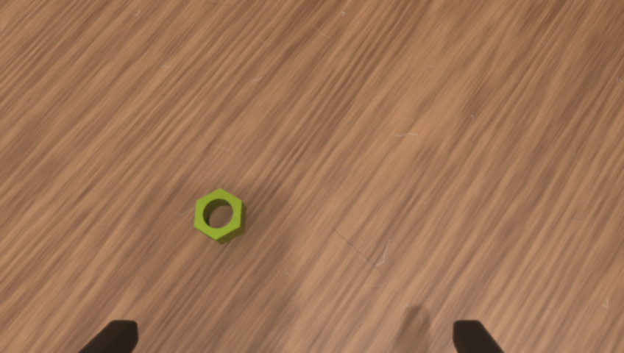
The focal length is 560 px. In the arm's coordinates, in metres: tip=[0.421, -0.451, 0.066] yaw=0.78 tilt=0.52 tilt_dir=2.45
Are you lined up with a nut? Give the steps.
Nut: at (213, 204)
Where the gripper would land: (309, 341)
Error right in the image ≈ -0.034 m
Error up in the image ≈ 0.046 m
Image right, in the arm's axes = (cos(yaw), sin(yaw)) = (cos(0.78), sin(0.78)) = (0.711, 0.703)
Image up, in the arm's axes = (-sin(yaw), cos(yaw)) = (-0.703, 0.711)
Move = error right × image right + error up × image up = -0.034 × (0.711, 0.703) + 0.046 × (-0.703, 0.711) = (-0.057, 0.009) m
Goal = tip + move = (0.421, -0.451) + (-0.057, 0.009) = (0.364, -0.442) m
Length of the move = √((-0.057)² + 0.009²) = 0.058 m
Lined up (within 0.02 m)? 0.058 ≥ 0.02, so no
